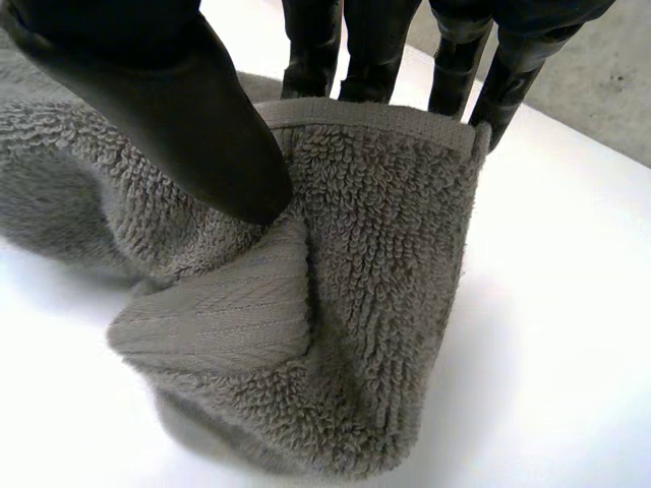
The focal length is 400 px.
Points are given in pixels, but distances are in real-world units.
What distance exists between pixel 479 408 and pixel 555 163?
348 millimetres

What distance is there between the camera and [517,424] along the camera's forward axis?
0.26 meters

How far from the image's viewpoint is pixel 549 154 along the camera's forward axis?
49.4 cm

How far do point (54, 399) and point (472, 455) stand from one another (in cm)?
25.6

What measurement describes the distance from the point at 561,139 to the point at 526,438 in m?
0.42

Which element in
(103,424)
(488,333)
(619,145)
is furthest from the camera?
(619,145)

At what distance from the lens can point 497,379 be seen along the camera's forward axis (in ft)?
0.92

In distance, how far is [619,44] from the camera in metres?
0.50

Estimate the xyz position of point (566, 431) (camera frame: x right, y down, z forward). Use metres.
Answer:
(0.162, 0.127, 0.264)

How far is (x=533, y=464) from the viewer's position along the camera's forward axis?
0.25 m

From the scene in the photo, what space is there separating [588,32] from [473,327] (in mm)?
464

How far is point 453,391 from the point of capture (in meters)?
0.27

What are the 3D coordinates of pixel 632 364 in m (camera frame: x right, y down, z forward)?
(0.236, 0.094, 0.302)

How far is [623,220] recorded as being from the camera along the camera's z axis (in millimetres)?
422

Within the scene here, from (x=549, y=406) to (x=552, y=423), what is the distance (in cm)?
1.1

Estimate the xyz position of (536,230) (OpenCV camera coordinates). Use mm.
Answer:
(208, -10, 386)

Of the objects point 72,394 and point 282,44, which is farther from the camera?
point 282,44

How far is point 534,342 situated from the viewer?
0.994ft

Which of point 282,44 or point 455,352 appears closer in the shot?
point 455,352

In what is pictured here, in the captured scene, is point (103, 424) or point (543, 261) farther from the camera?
point (543, 261)

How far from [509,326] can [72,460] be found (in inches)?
11.79

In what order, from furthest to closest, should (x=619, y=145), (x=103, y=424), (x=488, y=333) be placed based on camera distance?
(x=619, y=145) > (x=488, y=333) > (x=103, y=424)

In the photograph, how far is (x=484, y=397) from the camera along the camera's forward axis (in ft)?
0.89
